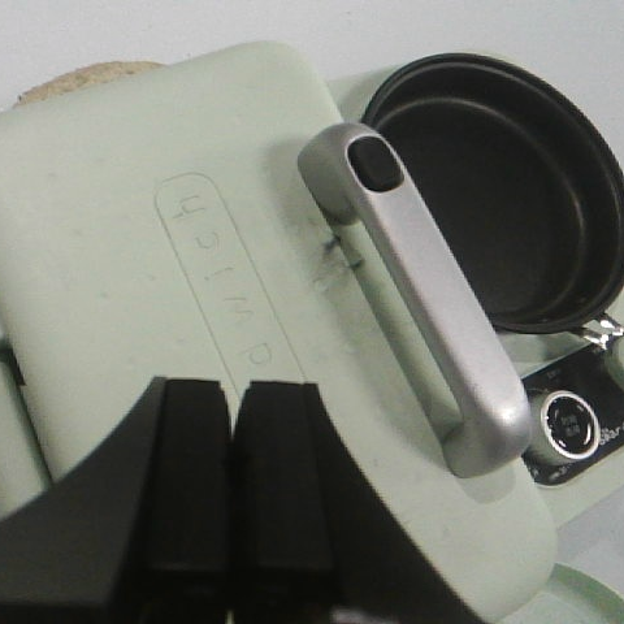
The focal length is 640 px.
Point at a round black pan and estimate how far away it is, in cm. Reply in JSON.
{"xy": [519, 181], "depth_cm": 37.9}
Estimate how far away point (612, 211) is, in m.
0.363
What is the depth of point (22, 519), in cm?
7.4
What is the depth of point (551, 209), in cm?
37.7
